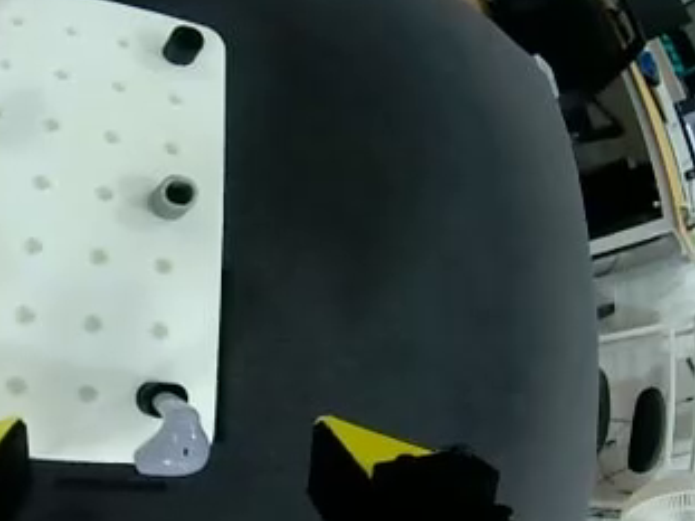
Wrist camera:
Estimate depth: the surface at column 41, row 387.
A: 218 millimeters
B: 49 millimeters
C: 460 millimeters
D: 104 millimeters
D
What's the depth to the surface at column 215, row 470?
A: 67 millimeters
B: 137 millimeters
B
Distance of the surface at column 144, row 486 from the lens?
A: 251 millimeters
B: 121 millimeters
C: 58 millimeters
B
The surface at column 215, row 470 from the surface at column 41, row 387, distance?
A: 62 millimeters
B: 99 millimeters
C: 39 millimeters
A
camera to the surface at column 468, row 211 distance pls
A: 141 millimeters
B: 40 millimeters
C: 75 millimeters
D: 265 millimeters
D
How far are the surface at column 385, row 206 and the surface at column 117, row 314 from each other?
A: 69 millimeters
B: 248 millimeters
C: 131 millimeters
C
